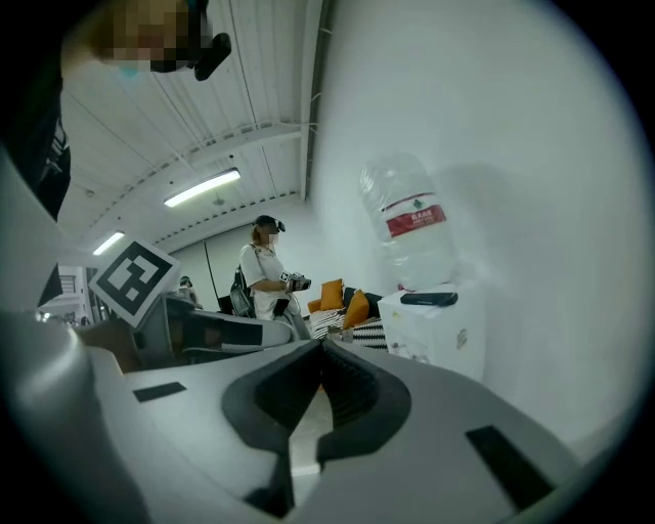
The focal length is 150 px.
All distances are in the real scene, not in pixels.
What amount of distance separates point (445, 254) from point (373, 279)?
39.67 inches

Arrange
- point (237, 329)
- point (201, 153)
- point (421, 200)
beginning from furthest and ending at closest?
point (201, 153) → point (421, 200) → point (237, 329)

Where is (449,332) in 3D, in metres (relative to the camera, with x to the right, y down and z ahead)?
(0.342, 0.193, 0.342)

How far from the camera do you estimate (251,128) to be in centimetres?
140.8

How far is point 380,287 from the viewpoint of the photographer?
1282 millimetres

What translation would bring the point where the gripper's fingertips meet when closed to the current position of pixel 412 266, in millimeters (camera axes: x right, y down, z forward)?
(273, -41, 333)

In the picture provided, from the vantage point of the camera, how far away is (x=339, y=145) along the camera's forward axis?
1.218 m

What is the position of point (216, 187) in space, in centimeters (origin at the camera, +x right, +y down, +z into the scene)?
(-189.7, -129.4, 219.2)

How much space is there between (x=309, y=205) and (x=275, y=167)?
1.193 meters

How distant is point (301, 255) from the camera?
3276 millimetres

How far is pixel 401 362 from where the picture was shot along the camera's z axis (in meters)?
0.072

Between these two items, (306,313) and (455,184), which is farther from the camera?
(306,313)

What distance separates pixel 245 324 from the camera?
127mm

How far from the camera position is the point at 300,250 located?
10.759ft

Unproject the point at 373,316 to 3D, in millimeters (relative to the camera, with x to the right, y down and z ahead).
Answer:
(392, 455, 1232)

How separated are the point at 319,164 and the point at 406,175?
1.909m

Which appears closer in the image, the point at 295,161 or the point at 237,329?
the point at 237,329

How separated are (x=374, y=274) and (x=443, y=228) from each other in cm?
96.7

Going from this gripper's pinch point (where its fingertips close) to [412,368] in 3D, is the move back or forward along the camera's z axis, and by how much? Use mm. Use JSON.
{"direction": "back", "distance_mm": 42}

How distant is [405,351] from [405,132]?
3.011 feet

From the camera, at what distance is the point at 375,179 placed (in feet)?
1.515

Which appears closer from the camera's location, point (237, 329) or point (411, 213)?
point (237, 329)

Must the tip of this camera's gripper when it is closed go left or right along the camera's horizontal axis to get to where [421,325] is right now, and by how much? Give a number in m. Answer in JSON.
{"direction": "right", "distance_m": 0.268}

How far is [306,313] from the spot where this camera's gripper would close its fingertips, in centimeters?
334.9

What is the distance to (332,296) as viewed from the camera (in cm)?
234.9

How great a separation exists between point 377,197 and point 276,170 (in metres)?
2.570

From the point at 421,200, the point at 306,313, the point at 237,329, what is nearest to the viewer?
the point at 237,329
